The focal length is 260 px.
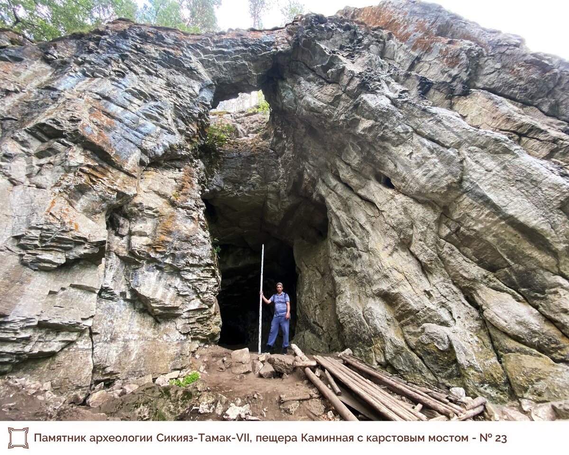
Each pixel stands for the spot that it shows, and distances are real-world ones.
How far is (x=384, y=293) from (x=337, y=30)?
10835 mm

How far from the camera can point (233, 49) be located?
10695 millimetres

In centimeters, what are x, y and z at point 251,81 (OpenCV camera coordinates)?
(-148, -643, 1131)

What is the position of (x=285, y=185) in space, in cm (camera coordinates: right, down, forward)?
(3, -203, 1241)

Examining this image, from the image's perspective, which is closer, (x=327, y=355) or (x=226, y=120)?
(x=327, y=355)

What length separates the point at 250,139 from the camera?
1308cm

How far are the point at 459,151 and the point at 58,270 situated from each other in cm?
1001

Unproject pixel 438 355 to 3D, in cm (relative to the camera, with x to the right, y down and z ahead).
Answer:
(367, 305, 609)

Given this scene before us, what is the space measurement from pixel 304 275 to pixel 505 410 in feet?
28.5

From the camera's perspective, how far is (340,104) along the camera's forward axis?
9477 mm

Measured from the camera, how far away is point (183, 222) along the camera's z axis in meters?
7.71

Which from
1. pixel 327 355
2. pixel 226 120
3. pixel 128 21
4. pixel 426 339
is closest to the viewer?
pixel 426 339

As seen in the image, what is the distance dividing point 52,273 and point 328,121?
925 cm

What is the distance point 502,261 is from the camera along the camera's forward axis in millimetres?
6277

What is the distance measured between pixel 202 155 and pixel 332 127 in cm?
554

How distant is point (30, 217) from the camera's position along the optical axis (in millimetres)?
4898

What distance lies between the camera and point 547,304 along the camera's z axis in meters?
5.51

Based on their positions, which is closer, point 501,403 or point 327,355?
point 501,403

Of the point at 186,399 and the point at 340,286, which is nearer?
the point at 186,399

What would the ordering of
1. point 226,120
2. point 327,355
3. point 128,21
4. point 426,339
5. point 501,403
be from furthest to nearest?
point 226,120 → point 128,21 → point 327,355 → point 426,339 → point 501,403

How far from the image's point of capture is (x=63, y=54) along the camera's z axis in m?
7.85

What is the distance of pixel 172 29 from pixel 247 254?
35.9ft

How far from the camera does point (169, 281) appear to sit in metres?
6.84
